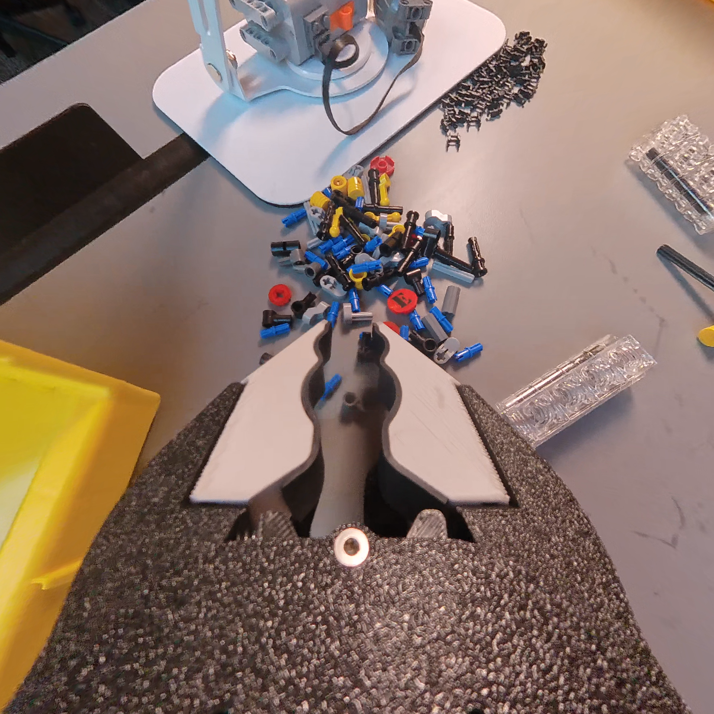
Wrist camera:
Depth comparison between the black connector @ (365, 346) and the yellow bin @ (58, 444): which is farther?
black connector
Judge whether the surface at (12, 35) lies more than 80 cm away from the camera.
yes
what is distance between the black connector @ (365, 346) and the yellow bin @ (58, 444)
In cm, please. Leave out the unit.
12.3
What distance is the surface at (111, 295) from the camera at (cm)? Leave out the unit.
17.7
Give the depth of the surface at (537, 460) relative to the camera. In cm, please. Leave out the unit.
7.2
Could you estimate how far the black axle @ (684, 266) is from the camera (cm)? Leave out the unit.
15.9
